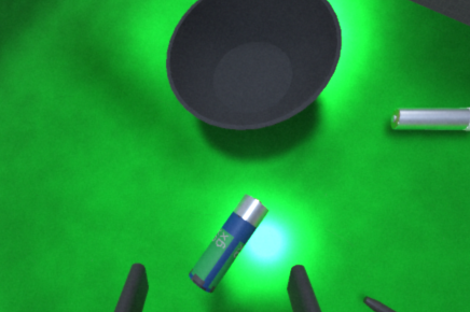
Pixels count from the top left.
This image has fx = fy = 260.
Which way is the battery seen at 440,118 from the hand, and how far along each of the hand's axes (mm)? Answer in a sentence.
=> My fingers reach the battery seen at 440,118 once I move 143 mm right, 63 mm up and 75 mm forward.
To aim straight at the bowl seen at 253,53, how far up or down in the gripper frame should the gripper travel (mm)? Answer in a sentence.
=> To line the gripper up with the bowl seen at 253,53 in its own frame, it must move 97 mm up.
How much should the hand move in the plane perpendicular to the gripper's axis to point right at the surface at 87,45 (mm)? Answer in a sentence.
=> Pointing the fingers straight at the surface at 87,45 calls for a shift of 132 mm left and 102 mm up.
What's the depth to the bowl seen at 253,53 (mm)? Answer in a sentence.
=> The distance from the camera to the bowl seen at 253,53 is 218 mm.
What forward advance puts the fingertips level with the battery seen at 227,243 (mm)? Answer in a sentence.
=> Along where the gripper points, the separation between its tips and the battery seen at 227,243 is 39 mm.
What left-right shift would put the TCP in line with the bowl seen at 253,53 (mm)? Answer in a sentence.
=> The side offset from the fingertips to the bowl seen at 253,53 works out to 29 mm right.
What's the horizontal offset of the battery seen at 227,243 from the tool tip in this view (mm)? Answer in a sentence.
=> In the left-right direction, the battery seen at 227,243 is displaced from the claw by 7 mm right.
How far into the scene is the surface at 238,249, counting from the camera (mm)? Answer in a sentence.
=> The surface at 238,249 lies at roughly 178 mm from the camera.
